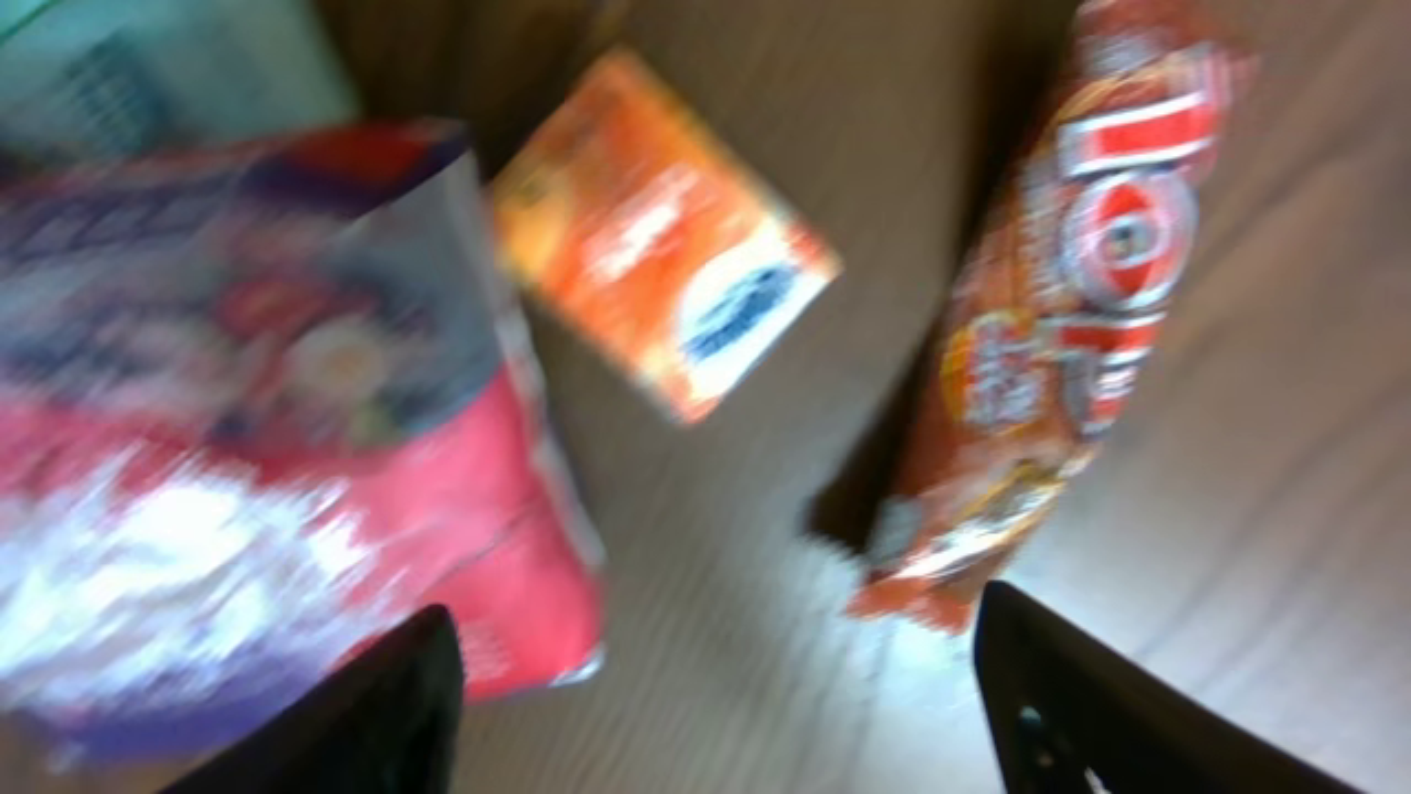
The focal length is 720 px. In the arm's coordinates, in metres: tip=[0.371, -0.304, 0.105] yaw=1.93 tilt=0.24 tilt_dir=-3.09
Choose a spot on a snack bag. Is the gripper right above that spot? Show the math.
Snack bag: at (658, 250)
Where the gripper would land: (671, 439)
Error right in the picture ≈ -0.003 m
Error up in the picture ≈ 0.054 m
Picture right, in the arm's axes = (cos(yaw), sin(yaw)) = (cos(1.93), sin(1.93)) = (-0.352, 0.936)
Picture up, in the arm's axes = (-sin(yaw), cos(yaw)) = (-0.936, -0.352)
Move = error right · picture right + error up · picture up = -0.003 · (-0.352, 0.936) + 0.054 · (-0.936, -0.352) = (-0.049, -0.022) m
New position = tip + move = (0.371, -0.304) + (-0.049, -0.022) = (0.322, -0.326) m
Length of the move = √((-0.049)² + (-0.022)²) = 0.054 m
Lined up (within 0.02 m)? 0.054 ≥ 0.02, so no
